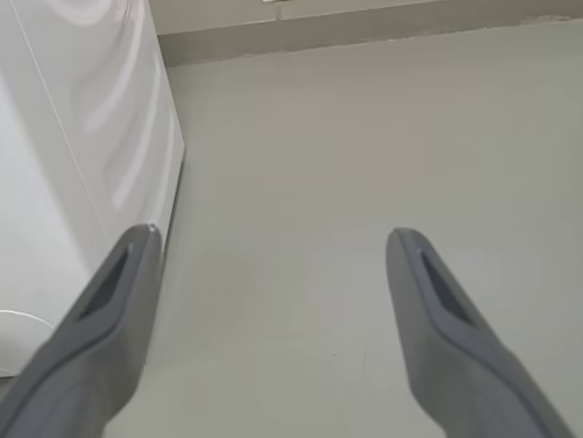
(1) From where the camera stands, is point [473, 175] or point [364, 425] closer?
Solution: point [364, 425]
(2) Measure how far point [364, 425] and point [173, 425] are from each other. Use inches. Roughly is fine.
Solution: 7
(3) Need depth of point [535, 343] from the camera. Use inches. Roughly is fine.
Solution: 23
